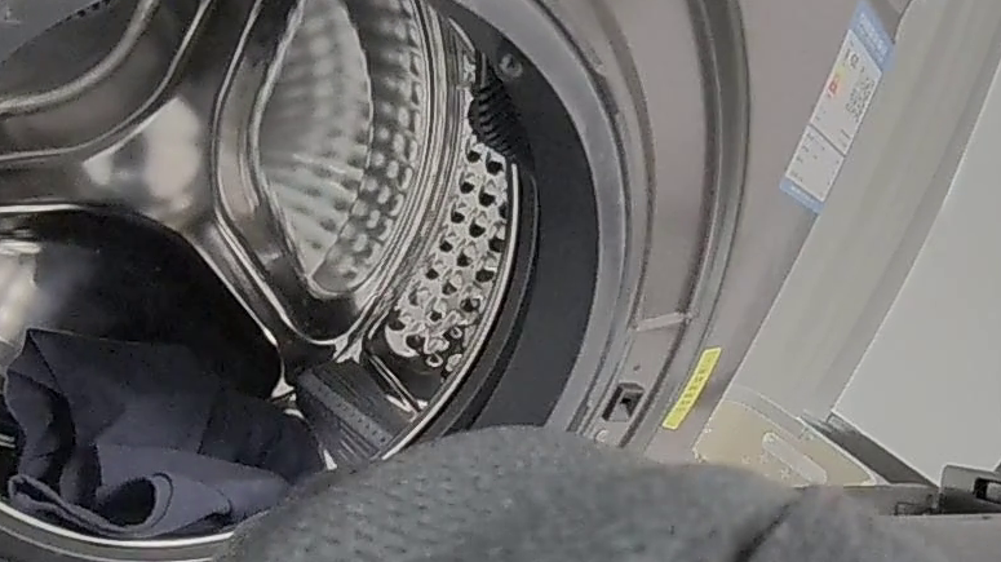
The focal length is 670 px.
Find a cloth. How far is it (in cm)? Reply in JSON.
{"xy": [138, 446], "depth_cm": 40.0}
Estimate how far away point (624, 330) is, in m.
0.319
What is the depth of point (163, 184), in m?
0.449
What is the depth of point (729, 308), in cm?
34.7
